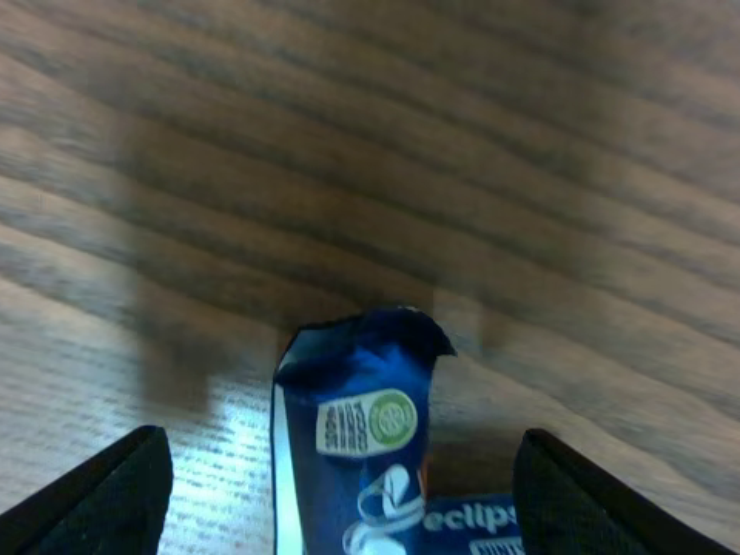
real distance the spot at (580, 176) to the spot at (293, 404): 77 mm.
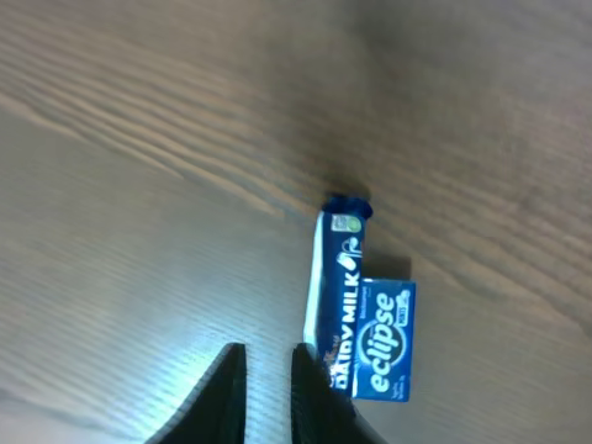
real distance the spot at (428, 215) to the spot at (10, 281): 306 mm.
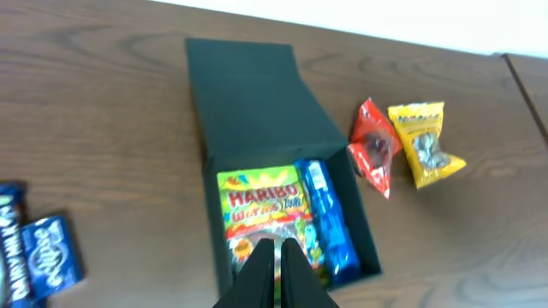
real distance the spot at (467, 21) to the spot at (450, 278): 585 mm.
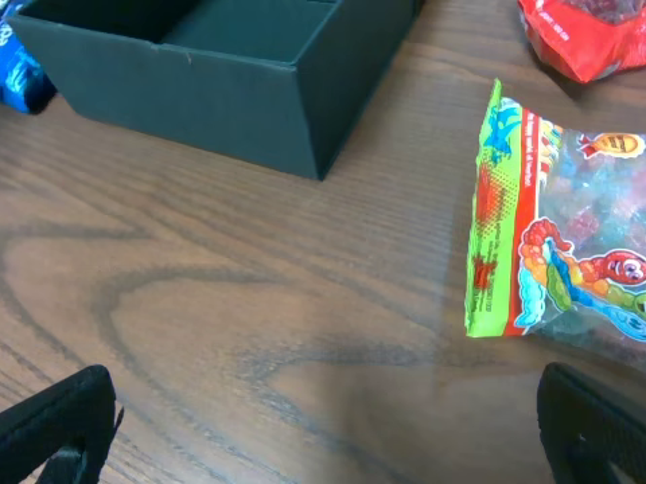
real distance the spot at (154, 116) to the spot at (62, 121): 101 mm.
